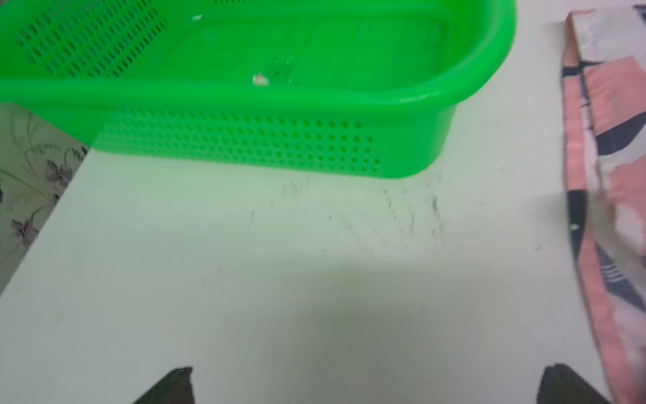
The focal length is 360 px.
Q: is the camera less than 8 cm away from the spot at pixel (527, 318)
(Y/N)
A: N
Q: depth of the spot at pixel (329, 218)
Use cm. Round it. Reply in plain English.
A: The spot at pixel (329, 218) has a depth from the camera of 24 cm.
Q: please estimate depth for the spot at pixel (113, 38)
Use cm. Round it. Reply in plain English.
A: In camera coordinates, the spot at pixel (113, 38) has a depth of 36 cm.
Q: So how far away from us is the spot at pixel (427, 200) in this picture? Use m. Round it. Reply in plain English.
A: The z-distance from the camera to the spot at pixel (427, 200) is 0.22 m.
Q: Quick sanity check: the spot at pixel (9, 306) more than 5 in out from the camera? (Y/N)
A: Y
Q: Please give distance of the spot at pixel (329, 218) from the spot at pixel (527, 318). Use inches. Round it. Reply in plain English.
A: Going straight from the spot at pixel (329, 218) to the spot at pixel (527, 318) covers 5 in.
